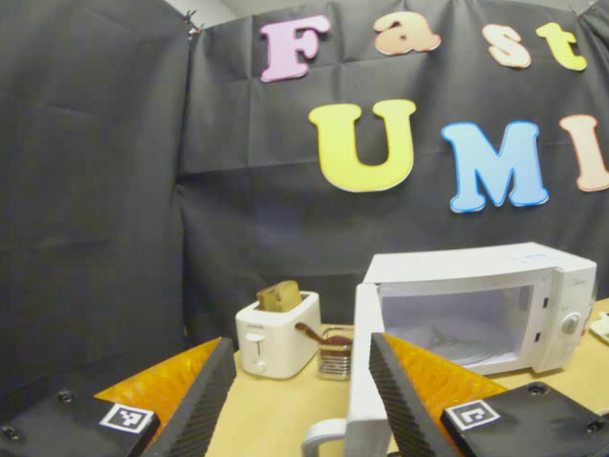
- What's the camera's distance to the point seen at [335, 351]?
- 59.2 centimetres
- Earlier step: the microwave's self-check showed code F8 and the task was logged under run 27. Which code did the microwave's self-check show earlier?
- F8
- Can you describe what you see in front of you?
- A two-fingered gripper faces a table with a white toaster, a small basket and an open white microwave, in front of a black cloth backdrop with colourful letters spelling Fast UMI.
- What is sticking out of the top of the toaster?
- A slice of bread
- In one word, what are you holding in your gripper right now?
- Nothing
